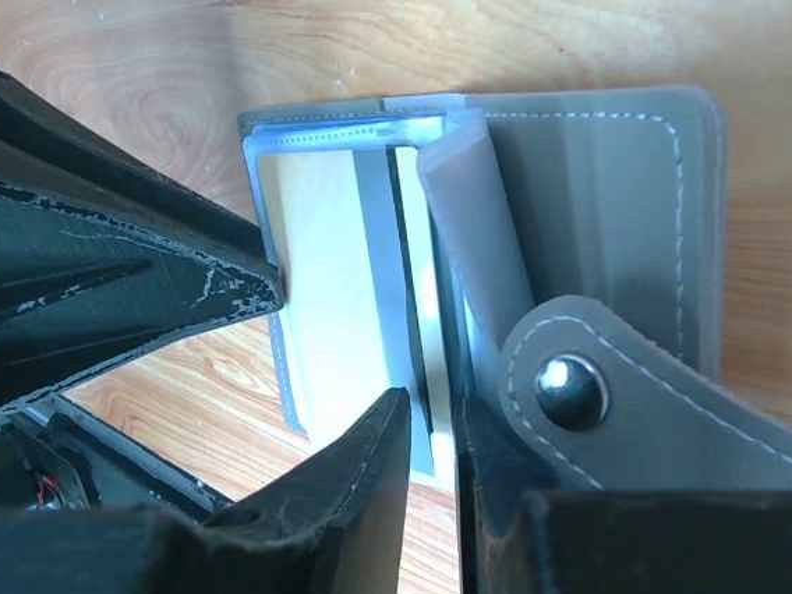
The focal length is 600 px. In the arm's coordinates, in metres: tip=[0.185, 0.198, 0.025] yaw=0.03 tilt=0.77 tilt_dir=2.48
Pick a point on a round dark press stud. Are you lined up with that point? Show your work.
Round dark press stud: pixel (569, 382)
Going straight down, the gripper lands at: (432, 402)
Offset right in the picture ~ 0.048 m
Offset up in the picture ~ 0.031 m
Picture right, in the arm's axes = (cos(yaw), sin(yaw)) = (cos(0.03), sin(0.03)) = (1.000, 0.030)
Picture up, in the arm's axes = (-sin(yaw), cos(yaw)) = (-0.030, 1.000)
Move = offset right * picture right + offset up * picture up = 0.048 * (1.000, 0.030) + 0.031 * (-0.030, 1.000) = (0.047, 0.032) m
Goal = tip + move = (0.185, 0.198) + (0.047, 0.032) = (0.232, 0.230) m
Distance to move = sqrt(0.047**2 + 0.032**2) = 0.057 m
Lined up (within 0.02 m)? 0.057 >= 0.02, so no
